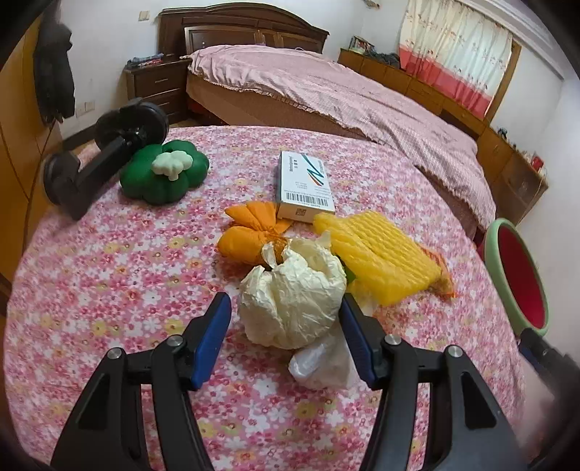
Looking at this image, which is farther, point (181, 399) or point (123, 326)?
point (123, 326)

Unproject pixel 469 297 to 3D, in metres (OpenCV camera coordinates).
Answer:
(0.204, 0.066, 0.181)

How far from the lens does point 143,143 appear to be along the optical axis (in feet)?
0.63

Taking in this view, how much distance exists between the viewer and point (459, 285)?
0.625 feet

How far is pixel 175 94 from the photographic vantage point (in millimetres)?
1190

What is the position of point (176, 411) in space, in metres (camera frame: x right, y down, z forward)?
(-0.031, 0.048, 0.042)

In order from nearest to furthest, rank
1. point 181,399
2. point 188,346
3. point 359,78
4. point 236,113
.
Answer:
point 181,399
point 188,346
point 236,113
point 359,78

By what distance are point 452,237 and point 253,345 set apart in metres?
0.27

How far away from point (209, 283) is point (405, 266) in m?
0.13

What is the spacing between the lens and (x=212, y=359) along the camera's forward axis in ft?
0.26

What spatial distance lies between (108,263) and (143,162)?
0.10 meters

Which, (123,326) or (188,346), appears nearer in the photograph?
(188,346)

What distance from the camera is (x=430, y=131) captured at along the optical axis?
0.85 m

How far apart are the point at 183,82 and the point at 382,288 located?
1741mm

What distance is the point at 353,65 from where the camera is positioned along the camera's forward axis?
7.830ft

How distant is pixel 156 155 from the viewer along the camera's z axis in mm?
187

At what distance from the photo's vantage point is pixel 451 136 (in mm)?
1002

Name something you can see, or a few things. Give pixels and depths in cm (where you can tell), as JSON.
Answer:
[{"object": "white box", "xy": [304, 184], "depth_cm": 20.0}, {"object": "green pumpkin-shaped toy", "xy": [163, 174], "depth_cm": 16.4}, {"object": "crumpled cream paper ball", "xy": [293, 296], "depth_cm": 10.3}, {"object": "floral tablecloth", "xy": [108, 290], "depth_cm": 12.1}, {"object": "pink cover", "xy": [326, 90], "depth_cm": 83.9}, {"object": "clear plastic bag", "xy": [322, 362]}]
